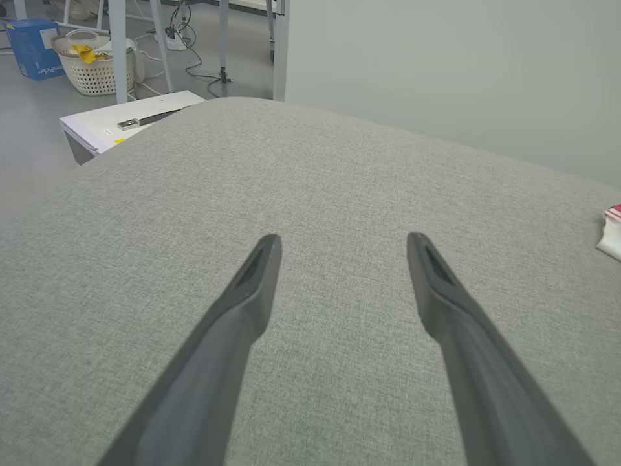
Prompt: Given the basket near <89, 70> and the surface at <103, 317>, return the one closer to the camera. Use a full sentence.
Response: Between the basket near <89, 70> and the surface at <103, 317>, the one that comes first in depth is the surface at <103, 317>.

